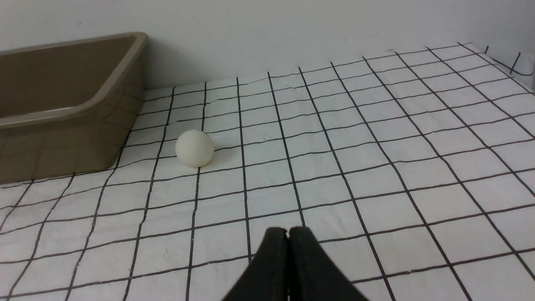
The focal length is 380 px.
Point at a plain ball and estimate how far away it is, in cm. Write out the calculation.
Location: (194, 148)
Endpoints: (181, 134), (209, 162)
Span in pixels = sqrt((209 - 181)^2 + (162 - 134)^2) = 40 px
Real span ≈ 4.2 cm
Depth = focal length * real span / span in pixels = 380 * 4.2 / 40 = 39.9 cm
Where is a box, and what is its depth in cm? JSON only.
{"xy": [62, 138], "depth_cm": 38.9}
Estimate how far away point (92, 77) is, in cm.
55.8
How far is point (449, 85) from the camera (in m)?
0.484
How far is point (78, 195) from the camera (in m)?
0.401
